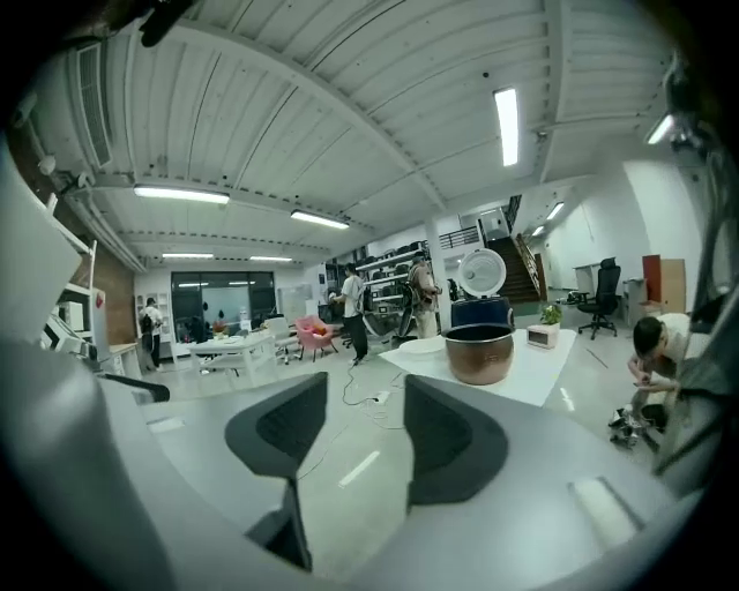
I want to know how far the spot at (240,247) is from the camera.
Answer:
372 cm
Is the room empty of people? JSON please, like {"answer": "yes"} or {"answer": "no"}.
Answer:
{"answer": "no"}
does the spot at (357,221) sit further than 300 cm away from the lens
(yes/no)
Answer:
Yes
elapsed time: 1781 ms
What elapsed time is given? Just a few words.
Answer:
1781 ms
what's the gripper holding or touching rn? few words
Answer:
Nothing, jaws are open and empty
Which of these is closer to the viewer: the spot at (288,173) or the pot @ (479,352)?
Answer:
The pot @ (479,352)
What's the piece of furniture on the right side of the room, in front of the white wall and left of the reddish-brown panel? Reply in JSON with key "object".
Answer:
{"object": "black office chair"}
